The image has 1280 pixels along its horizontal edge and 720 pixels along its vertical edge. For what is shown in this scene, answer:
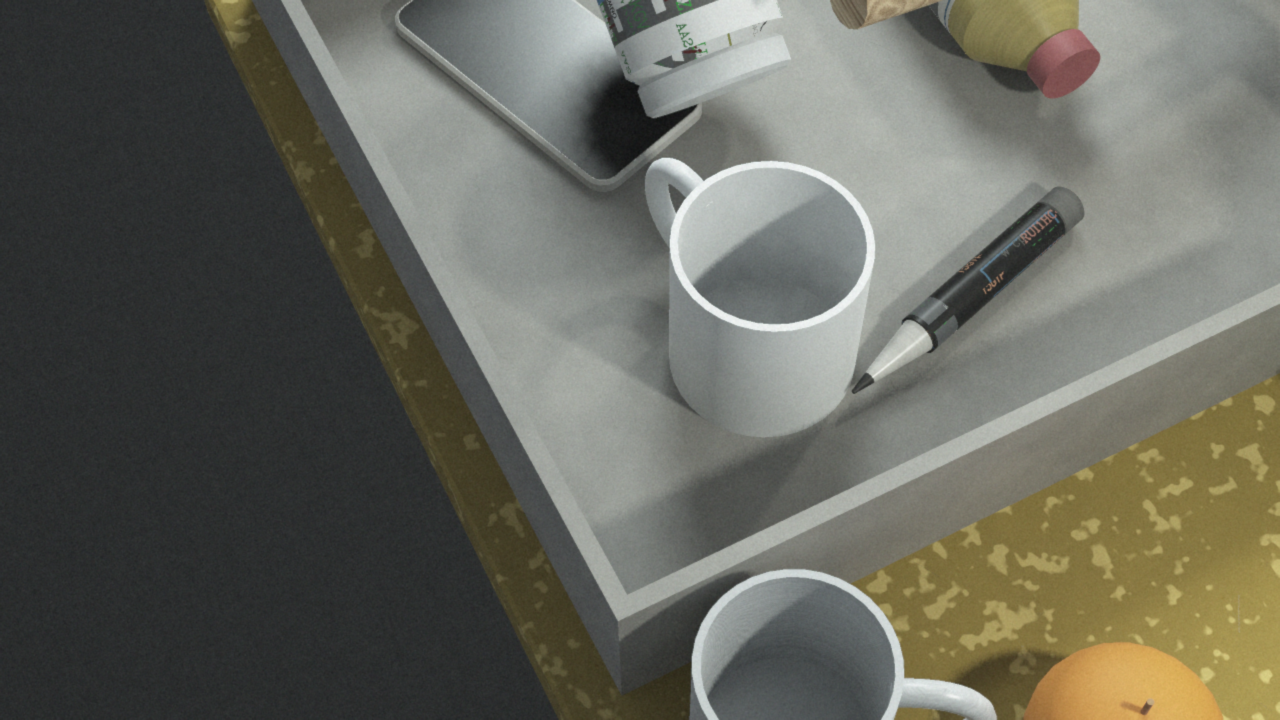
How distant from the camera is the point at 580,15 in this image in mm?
874

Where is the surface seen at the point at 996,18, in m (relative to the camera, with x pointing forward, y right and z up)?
(0.822, 0.159, 0.152)

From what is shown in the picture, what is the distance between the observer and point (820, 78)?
34.01 inches

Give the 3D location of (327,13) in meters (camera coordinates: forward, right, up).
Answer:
(0.887, -0.150, 0.166)

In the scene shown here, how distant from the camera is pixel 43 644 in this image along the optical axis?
169.5cm

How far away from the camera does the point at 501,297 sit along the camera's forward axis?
2.638ft

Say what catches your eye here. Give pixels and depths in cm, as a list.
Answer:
- phone (547,80): 85.4 cm
- jar (694,47): 77.8 cm

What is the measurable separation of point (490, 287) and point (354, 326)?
1.082m

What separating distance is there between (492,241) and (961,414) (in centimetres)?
21.9

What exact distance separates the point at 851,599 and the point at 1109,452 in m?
0.169

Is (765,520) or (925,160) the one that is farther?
(925,160)

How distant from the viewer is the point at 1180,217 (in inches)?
32.37

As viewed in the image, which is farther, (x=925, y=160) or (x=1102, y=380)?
(x=925, y=160)

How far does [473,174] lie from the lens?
83.8 cm

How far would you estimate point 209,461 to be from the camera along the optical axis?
1.789 m

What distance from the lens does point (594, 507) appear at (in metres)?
0.752

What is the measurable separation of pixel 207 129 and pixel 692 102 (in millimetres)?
1282

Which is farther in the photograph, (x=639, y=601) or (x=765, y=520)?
(x=765, y=520)
